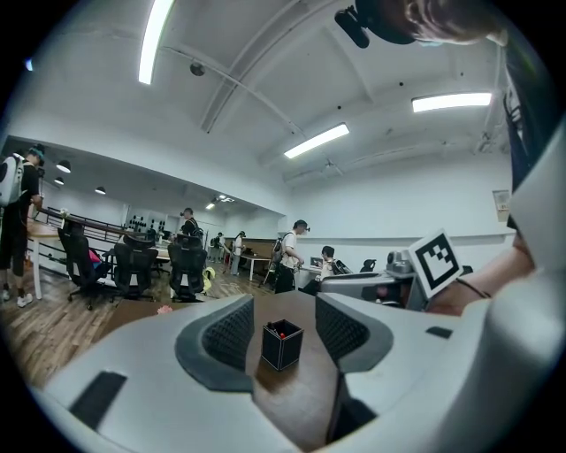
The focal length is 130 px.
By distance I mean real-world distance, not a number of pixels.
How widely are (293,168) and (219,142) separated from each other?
1.987 meters

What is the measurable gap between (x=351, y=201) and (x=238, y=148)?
3000 millimetres

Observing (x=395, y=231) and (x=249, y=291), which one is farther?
(x=249, y=291)

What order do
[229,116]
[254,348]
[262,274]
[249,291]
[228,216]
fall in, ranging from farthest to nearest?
[228,216] > [262,274] > [249,291] > [229,116] > [254,348]

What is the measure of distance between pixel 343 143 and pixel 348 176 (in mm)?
814

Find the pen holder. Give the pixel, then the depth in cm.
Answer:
(280, 345), 28.4 cm

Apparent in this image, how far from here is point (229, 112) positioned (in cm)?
197.7

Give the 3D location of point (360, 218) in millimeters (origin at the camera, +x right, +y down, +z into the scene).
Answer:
(1634, -188, 2651)

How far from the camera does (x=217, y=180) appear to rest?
260.9 cm

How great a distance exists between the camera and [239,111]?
201.3cm

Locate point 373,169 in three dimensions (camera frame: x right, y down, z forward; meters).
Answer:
(2.005, -1.295, 2.547)

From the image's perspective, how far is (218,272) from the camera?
4.356 metres

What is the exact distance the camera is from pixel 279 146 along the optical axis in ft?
9.368

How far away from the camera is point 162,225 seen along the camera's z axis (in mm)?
3696

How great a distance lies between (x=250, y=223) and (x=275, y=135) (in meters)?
3.454

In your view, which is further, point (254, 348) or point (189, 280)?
point (189, 280)

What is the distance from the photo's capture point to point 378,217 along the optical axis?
2.408 metres

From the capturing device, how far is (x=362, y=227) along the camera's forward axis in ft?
8.525
